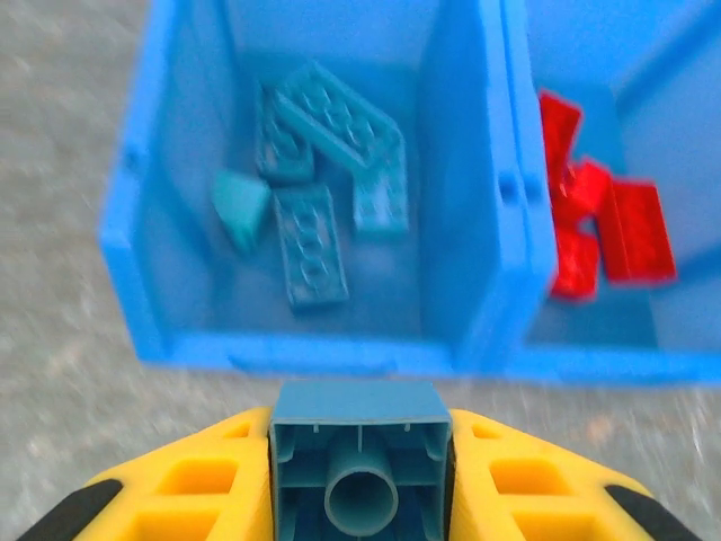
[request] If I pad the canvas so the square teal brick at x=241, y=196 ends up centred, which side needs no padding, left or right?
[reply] right
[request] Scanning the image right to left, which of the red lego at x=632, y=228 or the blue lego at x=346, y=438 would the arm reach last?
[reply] the blue lego
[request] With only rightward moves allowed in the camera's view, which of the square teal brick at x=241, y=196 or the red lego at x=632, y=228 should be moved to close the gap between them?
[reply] the square teal brick
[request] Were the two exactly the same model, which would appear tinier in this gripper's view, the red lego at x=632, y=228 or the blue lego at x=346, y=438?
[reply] the red lego
